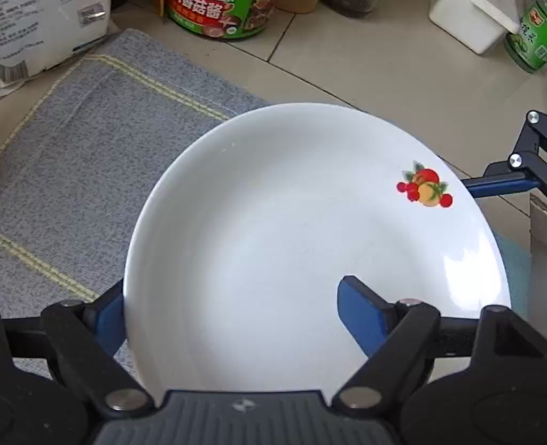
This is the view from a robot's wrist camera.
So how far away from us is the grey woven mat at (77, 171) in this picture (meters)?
approximately 0.22 meters
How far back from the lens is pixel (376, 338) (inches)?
approximately 5 inches
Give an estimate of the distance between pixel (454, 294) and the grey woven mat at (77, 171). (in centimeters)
approximately 22 centimeters
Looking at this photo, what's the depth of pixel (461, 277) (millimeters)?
approximately 185 millimeters
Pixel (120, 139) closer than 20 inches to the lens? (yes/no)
yes
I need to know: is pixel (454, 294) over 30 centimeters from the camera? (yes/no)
no
